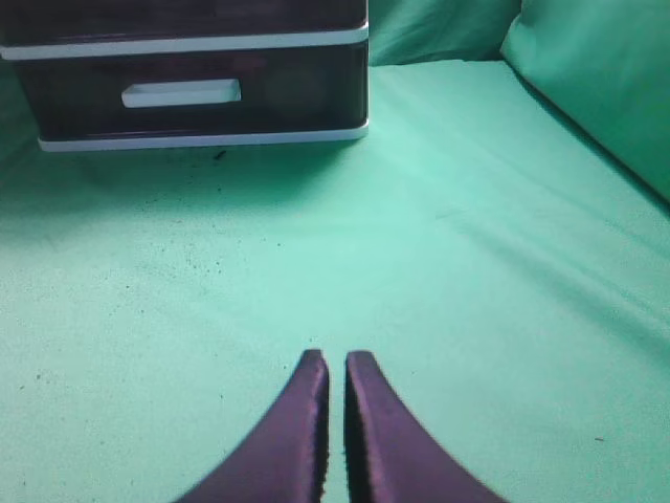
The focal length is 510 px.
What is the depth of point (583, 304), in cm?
31.2
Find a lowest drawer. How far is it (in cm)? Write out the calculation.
Location: (190, 95)
Edge pixels: (32, 106), (366, 87)
Span in pixels = √((366 − 32)² + (106 − 87)²) = 335 px
Actual span ≈ 31.4 cm
Depth = focal length × actual span ÷ span in pixels = 510 × 31.4 ÷ 335 = 47.8 cm
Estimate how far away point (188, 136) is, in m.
0.491
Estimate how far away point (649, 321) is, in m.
0.298
